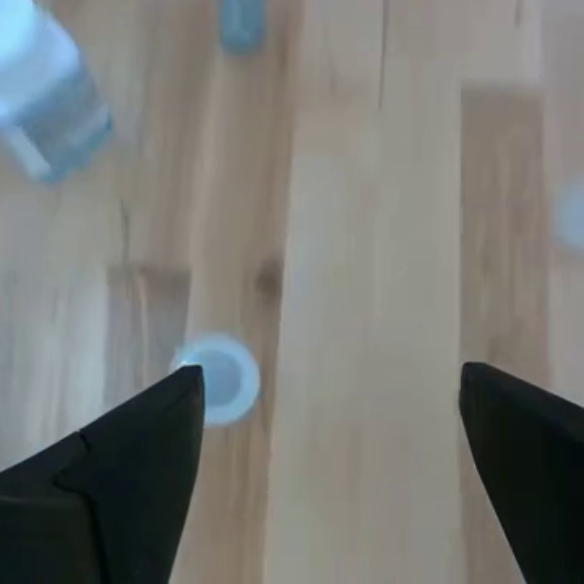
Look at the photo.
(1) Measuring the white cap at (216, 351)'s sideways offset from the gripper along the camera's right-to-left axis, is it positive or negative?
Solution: positive
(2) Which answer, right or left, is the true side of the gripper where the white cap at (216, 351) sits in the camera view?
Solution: left
